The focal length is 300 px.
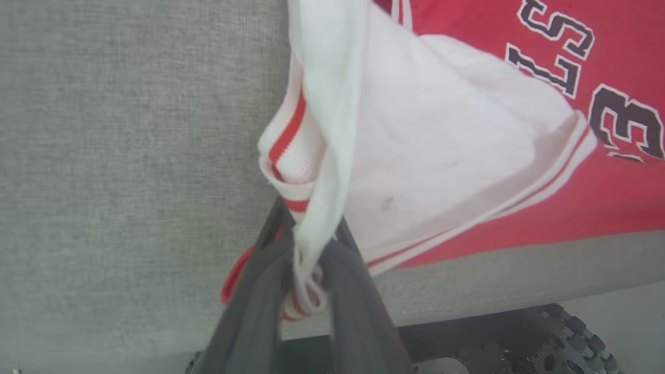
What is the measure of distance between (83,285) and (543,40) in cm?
28.3

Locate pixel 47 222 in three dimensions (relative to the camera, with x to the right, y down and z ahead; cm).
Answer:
(-12.3, 1.5, 12.1)

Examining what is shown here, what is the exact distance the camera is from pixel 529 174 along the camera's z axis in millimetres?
180

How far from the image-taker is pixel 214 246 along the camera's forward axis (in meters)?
0.141

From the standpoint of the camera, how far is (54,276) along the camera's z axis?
4.85 inches

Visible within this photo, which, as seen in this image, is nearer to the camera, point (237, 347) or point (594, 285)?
point (237, 347)

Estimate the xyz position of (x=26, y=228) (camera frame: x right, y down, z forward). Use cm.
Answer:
(-13.1, 1.8, 11.8)

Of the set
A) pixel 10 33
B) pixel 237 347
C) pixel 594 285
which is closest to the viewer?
pixel 237 347

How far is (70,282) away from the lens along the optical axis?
4.94 inches

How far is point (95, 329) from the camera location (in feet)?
0.430

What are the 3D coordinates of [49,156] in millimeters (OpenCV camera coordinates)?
(-121, -13, 119)

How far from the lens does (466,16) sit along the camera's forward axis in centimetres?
16.6

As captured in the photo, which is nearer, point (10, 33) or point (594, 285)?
point (10, 33)

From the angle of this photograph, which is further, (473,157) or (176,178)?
(473,157)

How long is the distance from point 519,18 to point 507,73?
1.48 inches

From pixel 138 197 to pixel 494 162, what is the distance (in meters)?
0.182

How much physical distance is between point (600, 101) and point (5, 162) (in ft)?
1.087

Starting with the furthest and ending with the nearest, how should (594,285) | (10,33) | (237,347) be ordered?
1. (594,285)
2. (10,33)
3. (237,347)

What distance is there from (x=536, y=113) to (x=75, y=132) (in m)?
0.240

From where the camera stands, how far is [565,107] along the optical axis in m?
0.185

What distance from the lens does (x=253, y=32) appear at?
0.141 metres

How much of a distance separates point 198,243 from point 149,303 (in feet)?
0.118

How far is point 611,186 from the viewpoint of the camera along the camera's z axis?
7.83 inches
